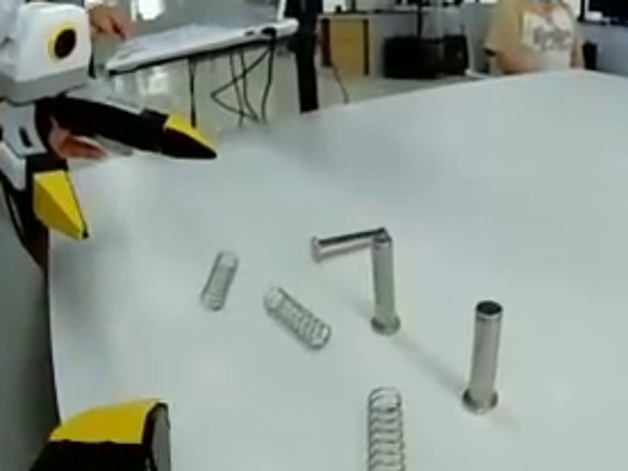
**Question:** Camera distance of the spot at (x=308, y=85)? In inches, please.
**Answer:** 33 in

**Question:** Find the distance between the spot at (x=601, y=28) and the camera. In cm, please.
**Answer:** 387 cm

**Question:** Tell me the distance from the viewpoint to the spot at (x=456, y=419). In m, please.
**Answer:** 0.21 m

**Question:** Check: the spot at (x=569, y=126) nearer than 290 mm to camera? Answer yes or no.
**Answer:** no

